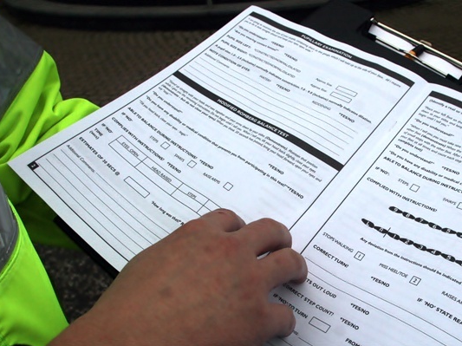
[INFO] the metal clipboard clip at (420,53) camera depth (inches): 25
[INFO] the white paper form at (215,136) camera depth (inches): 23
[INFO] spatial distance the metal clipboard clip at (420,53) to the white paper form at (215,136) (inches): 8
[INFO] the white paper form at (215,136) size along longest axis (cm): 32
